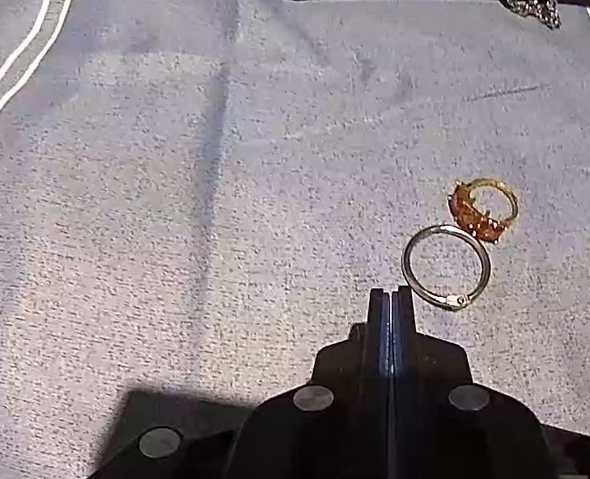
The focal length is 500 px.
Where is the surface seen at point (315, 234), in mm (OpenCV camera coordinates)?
(7, -2, 167)

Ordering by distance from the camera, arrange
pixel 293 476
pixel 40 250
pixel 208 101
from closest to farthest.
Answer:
pixel 293 476, pixel 40 250, pixel 208 101

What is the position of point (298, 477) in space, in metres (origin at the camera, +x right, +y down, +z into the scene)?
(-0.001, 0.036, 0.069)

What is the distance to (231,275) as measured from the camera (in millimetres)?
160

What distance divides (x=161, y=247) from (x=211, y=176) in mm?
32

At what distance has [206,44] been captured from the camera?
0.21 m

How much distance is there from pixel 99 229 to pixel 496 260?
0.452 feet

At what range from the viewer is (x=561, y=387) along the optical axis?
0.14 metres

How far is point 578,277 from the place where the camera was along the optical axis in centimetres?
15.5

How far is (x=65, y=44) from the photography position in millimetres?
209

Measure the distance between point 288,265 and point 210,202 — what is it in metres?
0.04

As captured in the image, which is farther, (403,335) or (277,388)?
(277,388)

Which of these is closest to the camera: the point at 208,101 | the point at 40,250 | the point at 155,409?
the point at 155,409

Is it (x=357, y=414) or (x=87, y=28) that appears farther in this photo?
(x=87, y=28)

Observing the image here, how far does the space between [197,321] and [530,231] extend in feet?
0.39

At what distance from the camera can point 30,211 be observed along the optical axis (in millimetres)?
167

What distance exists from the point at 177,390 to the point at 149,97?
117 millimetres

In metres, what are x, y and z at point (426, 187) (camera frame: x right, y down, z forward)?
(0.047, -0.019, 0.175)

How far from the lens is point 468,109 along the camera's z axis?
0.19 metres

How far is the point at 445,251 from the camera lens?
163 mm

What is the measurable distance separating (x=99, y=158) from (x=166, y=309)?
67 millimetres

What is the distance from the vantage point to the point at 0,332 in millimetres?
147

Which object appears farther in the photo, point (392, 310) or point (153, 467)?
point (392, 310)
